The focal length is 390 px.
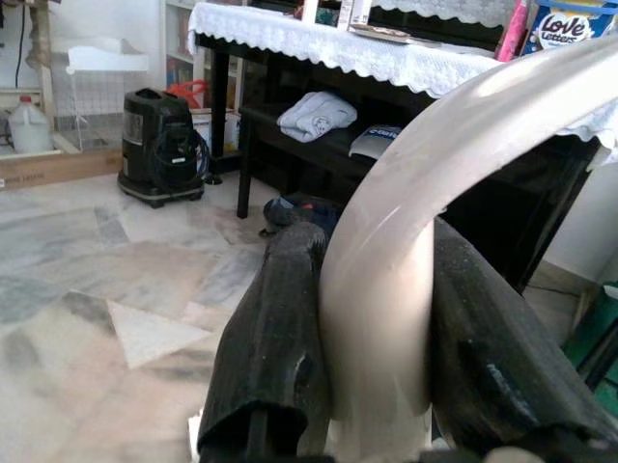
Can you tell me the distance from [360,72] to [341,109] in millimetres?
146

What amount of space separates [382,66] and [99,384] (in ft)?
3.52

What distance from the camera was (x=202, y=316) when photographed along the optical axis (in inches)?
41.71

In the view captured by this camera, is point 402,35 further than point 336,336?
Yes

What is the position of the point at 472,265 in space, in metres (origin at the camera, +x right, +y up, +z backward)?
(0.027, -0.007, -0.066)

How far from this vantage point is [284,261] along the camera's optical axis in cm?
6.9

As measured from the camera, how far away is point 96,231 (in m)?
1.30

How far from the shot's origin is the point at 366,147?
111.0 centimetres

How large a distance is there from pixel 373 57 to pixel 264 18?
448 millimetres

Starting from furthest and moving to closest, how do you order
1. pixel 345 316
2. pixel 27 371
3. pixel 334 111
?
pixel 334 111
pixel 27 371
pixel 345 316

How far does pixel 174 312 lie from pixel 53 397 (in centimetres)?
32.6

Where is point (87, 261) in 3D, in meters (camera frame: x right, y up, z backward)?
(-0.694, -0.120, -1.157)

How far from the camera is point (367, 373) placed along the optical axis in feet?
0.21

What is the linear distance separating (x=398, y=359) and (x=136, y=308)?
3.679 feet

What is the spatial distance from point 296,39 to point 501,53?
1.981ft

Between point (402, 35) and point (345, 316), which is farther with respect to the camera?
point (402, 35)

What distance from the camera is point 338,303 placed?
62 millimetres

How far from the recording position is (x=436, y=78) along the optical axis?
101.3 cm

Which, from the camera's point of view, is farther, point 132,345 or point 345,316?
point 132,345

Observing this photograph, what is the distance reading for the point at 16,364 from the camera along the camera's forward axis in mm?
850

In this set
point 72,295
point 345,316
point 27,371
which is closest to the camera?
point 345,316

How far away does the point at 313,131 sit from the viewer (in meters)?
1.17

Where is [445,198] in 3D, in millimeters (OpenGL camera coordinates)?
(20, 4, -58)
